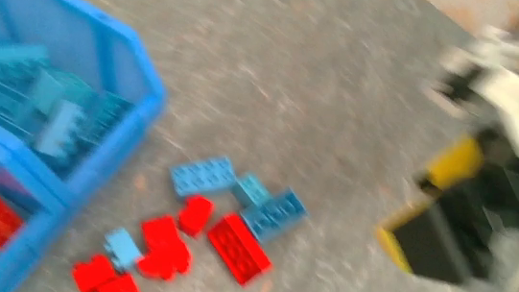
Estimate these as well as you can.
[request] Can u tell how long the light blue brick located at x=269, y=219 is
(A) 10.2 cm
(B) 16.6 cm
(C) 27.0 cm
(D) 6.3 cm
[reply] (D) 6.3 cm
